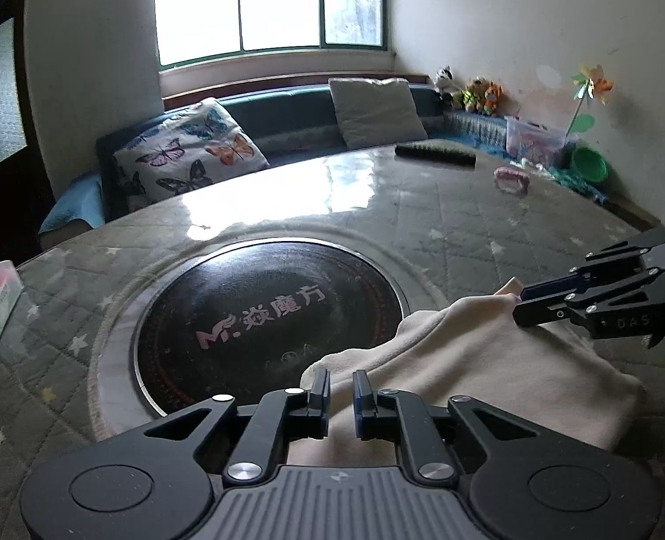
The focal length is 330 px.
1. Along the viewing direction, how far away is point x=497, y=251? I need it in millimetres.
329 mm
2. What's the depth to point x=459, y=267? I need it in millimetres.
307 mm
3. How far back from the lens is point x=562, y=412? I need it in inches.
5.9 in
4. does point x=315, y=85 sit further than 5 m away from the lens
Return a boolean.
false
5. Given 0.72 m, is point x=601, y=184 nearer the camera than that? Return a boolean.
false
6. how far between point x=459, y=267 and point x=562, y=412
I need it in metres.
0.180 m
